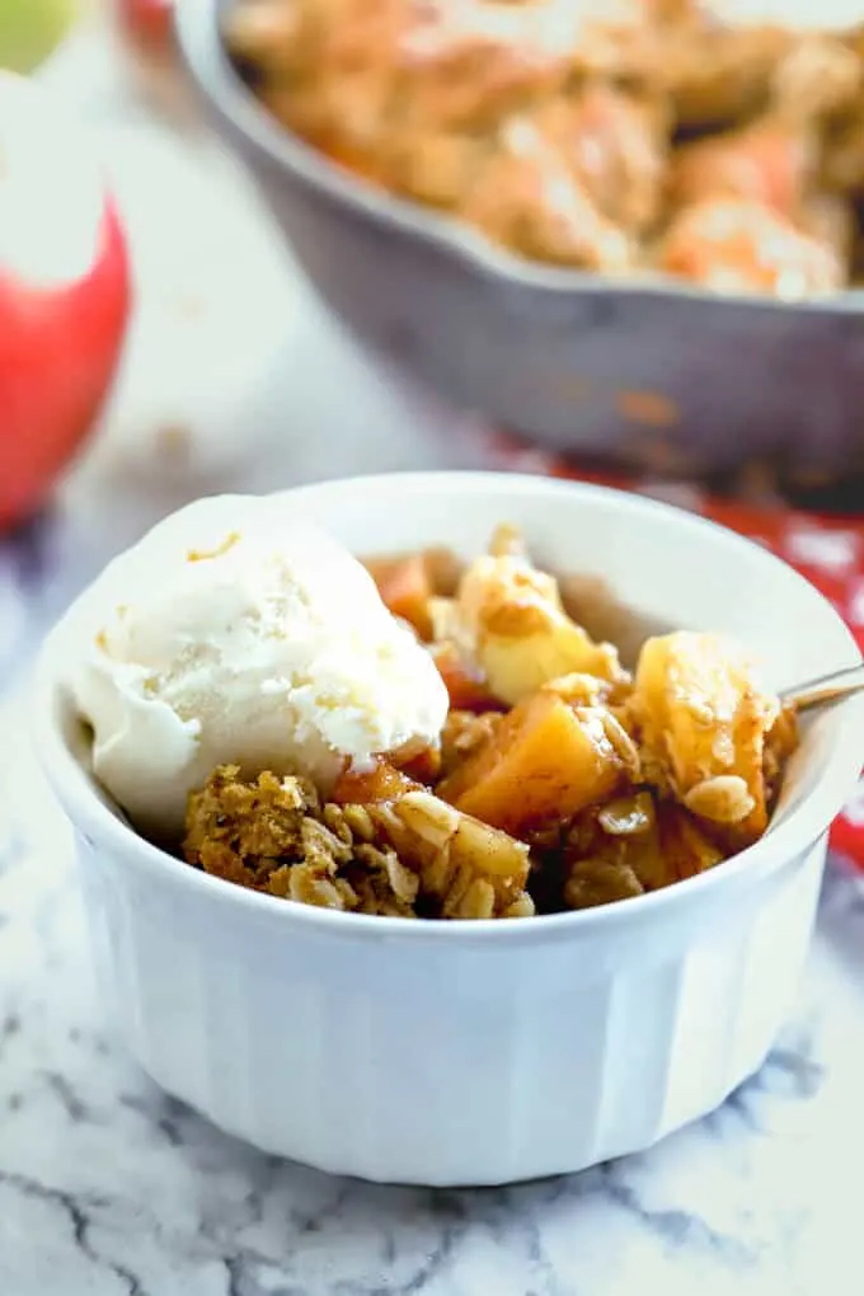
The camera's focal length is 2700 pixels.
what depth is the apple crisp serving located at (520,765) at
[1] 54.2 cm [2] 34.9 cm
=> 2
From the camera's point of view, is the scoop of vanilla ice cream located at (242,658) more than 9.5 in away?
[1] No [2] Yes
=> 2
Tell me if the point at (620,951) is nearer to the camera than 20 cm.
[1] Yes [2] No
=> 2
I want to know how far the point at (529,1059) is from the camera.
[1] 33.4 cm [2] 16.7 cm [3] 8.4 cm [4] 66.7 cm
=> 1
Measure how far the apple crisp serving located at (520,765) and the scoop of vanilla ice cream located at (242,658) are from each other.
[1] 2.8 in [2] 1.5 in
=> 2
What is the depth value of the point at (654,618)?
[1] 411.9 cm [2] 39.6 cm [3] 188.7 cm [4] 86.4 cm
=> 2
